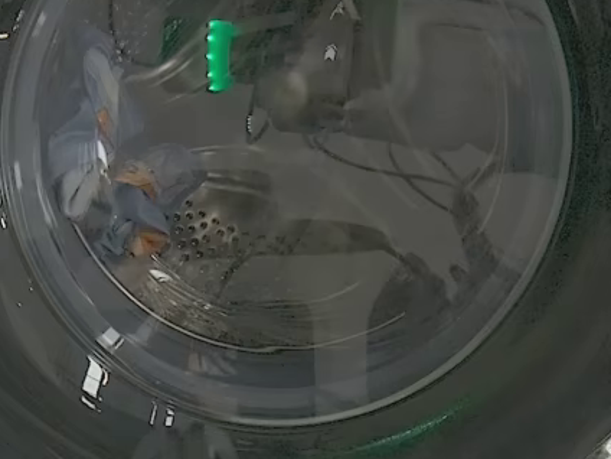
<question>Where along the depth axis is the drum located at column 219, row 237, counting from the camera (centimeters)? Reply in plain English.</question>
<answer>It's 38.6 centimeters away.</answer>
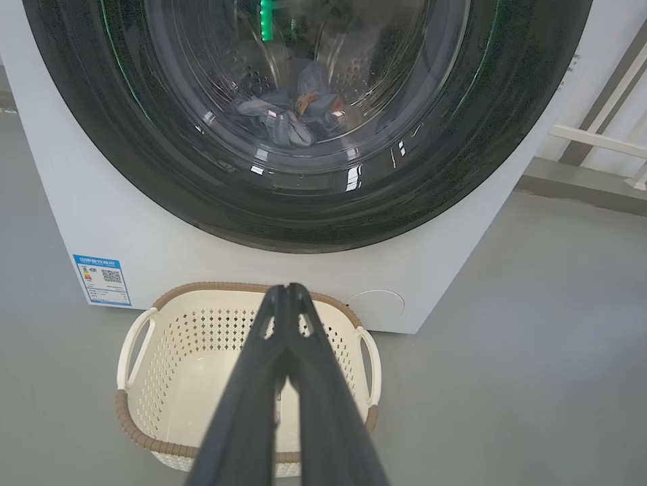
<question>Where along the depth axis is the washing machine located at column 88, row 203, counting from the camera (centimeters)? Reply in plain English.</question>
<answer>It's 36.8 centimeters away.</answer>
